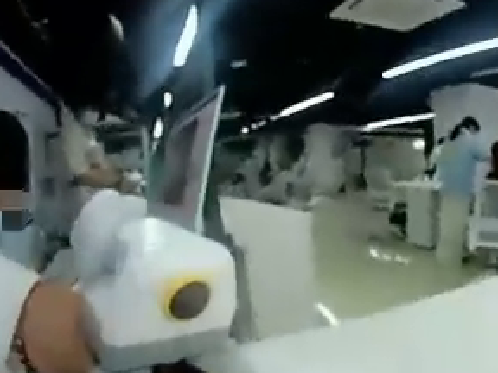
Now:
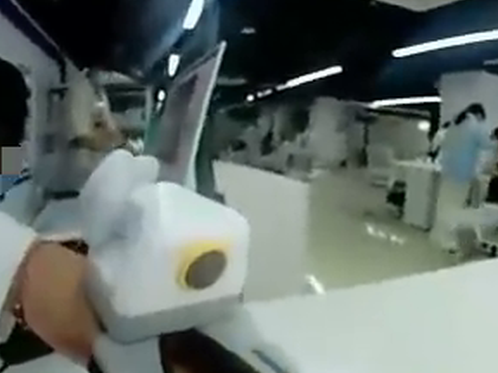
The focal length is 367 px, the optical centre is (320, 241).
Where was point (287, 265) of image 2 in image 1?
[295, 295]
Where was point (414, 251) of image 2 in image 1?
[420, 270]
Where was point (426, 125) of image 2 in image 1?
[421, 143]
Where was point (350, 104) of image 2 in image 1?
[344, 129]
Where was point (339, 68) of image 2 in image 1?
[331, 93]
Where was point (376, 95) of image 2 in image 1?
[369, 118]
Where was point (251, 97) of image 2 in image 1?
[246, 129]
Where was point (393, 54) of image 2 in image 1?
[383, 75]
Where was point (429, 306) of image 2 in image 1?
[439, 328]
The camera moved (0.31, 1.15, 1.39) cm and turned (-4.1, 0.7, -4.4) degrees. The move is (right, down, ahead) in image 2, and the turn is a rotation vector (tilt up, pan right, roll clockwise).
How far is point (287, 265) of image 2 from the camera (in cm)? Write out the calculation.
Same point in image 1: (295, 295)
Lens distortion: small
Without the rotation = (295, 295) rotated by (4.1, -0.7, 4.4) degrees = (288, 266)
Shift in x = 288 − 287 = 1 px, too small to triangulate
Depth by eye ≈ 210.0 cm
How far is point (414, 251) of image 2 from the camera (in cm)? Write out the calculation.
Same point in image 1: (420, 270)
Lens distortion: small
Without the rotation = (420, 270) rotated by (4.1, -0.7, 4.4) degrees = (413, 251)
Shift in x = 413 − 414 = -1 px, too small to triangulate
Depth by eye ≈ 355.2 cm
